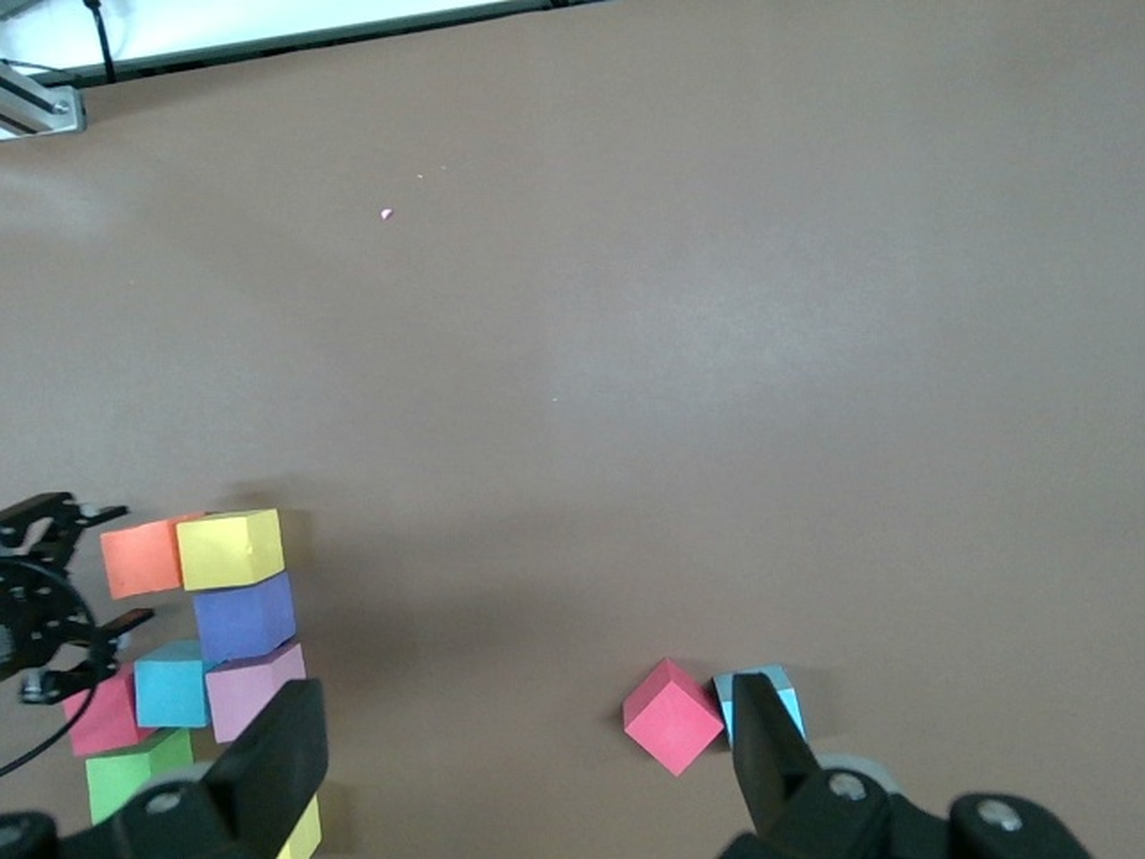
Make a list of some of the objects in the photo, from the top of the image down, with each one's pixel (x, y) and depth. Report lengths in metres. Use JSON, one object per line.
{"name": "yellow cube", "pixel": [233, 548], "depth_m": 0.587}
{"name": "orange cube", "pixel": [144, 559], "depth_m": 0.587}
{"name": "purple cube", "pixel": [249, 621], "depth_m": 0.588}
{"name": "light blue cube", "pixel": [170, 679], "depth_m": 0.595}
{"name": "pink cube", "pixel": [238, 689], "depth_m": 0.588}
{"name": "pink cube", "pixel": [670, 714], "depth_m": 0.572}
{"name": "pink cube", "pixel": [111, 720], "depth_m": 0.594}
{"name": "green cube", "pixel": [113, 777], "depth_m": 0.596}

